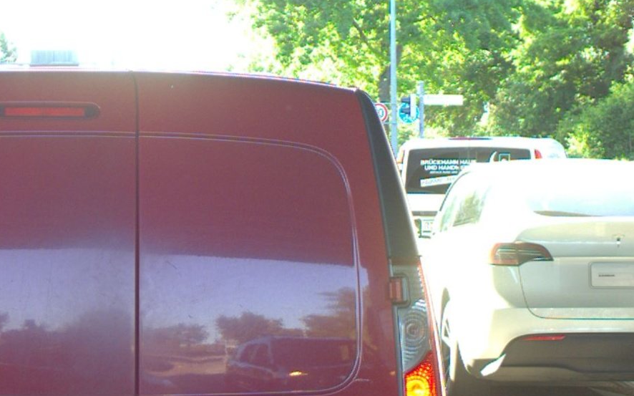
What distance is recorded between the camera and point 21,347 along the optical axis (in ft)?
16.6

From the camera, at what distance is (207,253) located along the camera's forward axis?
16.7ft

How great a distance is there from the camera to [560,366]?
49.2 ft

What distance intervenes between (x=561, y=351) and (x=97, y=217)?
10131 mm

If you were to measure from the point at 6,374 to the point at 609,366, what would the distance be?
404 inches

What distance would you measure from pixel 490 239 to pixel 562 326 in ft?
4.77

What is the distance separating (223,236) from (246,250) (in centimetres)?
6

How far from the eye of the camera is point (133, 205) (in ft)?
16.8

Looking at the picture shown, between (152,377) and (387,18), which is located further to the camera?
(387,18)

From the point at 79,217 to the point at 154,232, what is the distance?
162 millimetres

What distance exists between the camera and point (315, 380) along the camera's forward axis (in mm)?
5119

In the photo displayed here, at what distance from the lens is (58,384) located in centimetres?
505

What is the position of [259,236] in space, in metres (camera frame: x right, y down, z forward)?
(-0.12, 0.08, 5.15)

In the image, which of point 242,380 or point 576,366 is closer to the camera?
point 242,380

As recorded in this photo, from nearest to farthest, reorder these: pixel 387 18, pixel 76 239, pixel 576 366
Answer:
1. pixel 76 239
2. pixel 576 366
3. pixel 387 18

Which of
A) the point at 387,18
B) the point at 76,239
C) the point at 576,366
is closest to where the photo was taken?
the point at 76,239

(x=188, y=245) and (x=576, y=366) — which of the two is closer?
(x=188, y=245)

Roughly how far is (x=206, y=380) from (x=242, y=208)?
1.20 ft

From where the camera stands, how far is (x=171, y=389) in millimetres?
5088

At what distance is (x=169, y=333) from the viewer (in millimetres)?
5105

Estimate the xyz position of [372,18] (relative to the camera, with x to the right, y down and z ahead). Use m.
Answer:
(1.63, -5.26, 72.84)

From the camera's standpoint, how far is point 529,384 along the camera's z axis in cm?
1523

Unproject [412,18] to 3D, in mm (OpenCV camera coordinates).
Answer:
(2945, -5515, 76342)
